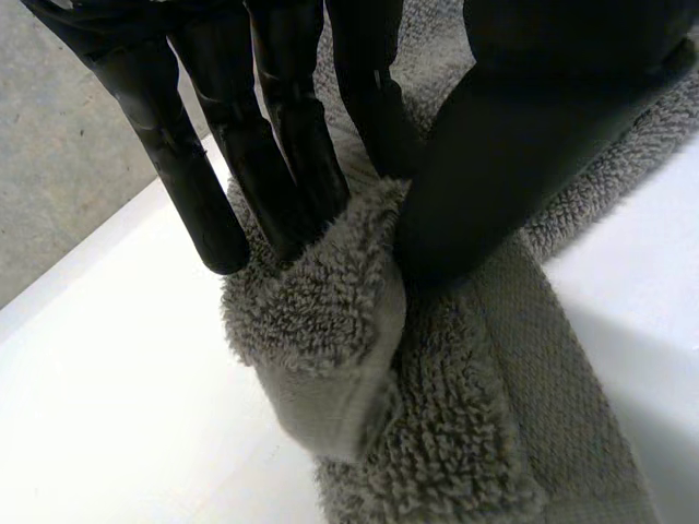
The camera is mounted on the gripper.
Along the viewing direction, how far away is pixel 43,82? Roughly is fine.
approx. 20 inches

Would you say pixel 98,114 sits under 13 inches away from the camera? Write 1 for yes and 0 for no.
0

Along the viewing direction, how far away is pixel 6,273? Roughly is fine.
approx. 22 inches

